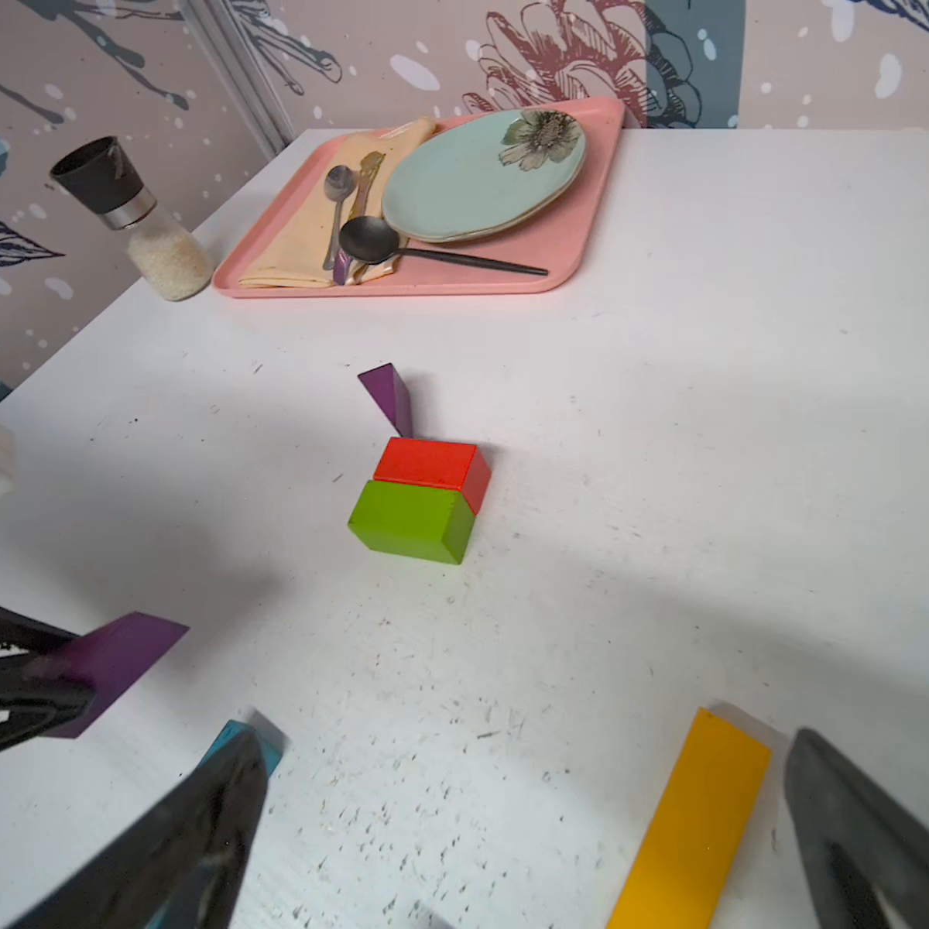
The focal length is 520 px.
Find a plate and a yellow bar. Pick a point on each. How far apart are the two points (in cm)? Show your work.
Plate: pixel (495, 169), depth ≈ 50.5 cm
Yellow bar: pixel (681, 865), depth ≈ 18.8 cm
Gap in the image plane ≈ 40.8 cm
Depth gap = 50.5 - 18.8 = 31.7 cm
Total distance = sqrt(gap in the image plane^2 + depth gap^2) = sqrt(40.8^2 + 31.7^2) = 51.7 cm
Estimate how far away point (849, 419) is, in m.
0.284
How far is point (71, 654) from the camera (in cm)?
21.6
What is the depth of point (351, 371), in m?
0.410
